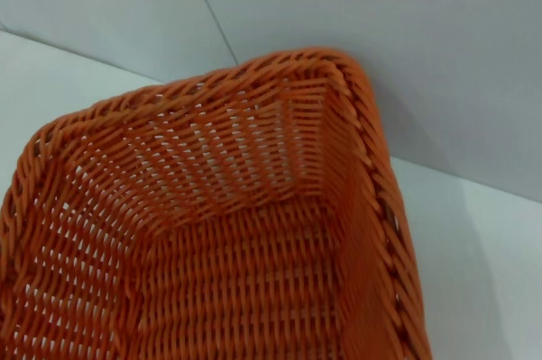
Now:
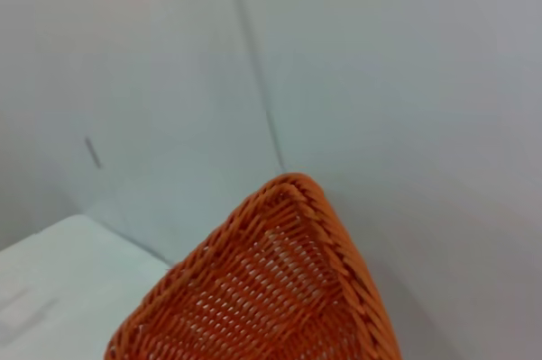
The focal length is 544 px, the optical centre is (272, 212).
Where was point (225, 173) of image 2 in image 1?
out of view
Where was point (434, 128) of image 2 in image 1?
out of view
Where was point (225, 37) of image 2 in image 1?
out of view
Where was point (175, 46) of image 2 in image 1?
out of view
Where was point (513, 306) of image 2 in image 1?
out of view
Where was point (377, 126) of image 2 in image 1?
out of view
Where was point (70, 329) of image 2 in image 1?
out of view
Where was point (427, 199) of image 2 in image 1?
out of view
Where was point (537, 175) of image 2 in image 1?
out of view
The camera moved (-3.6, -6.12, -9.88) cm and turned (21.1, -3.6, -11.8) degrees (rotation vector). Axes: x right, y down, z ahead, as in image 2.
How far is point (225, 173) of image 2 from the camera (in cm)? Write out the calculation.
In image 1: out of view, so can't triangulate
Depth ≈ 46.3 cm
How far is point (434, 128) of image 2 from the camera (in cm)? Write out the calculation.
In image 1: out of view, so can't triangulate
Depth ≈ 27.4 cm
